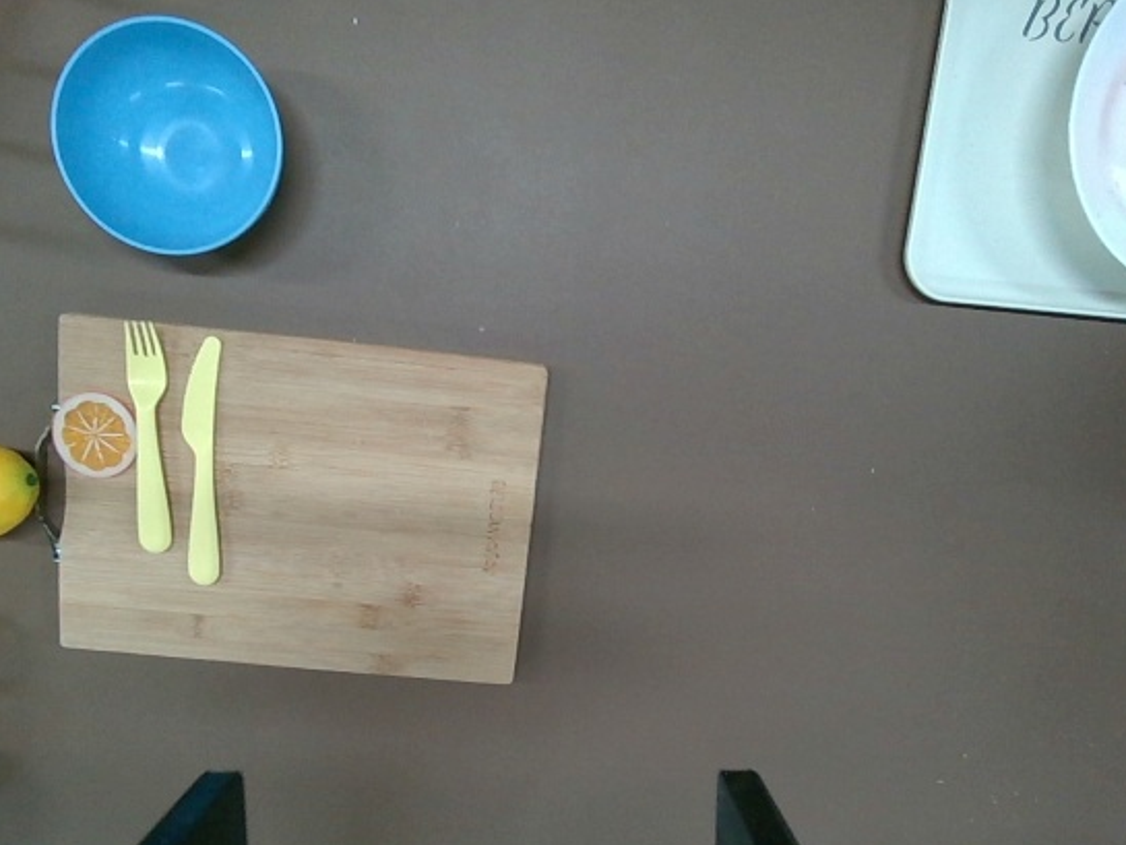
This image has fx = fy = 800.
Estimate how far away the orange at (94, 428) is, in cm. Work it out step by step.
Real size ≈ 5.7 cm
Edge pixels: (94, 393), (94, 476)
Size in the image = 476 - 393 = 83 px
Depth = focal length · real size / size in the image = 800 · 5.7 / 83 = 54.9 cm
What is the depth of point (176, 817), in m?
0.130
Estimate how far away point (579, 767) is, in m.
0.628
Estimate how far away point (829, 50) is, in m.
0.537
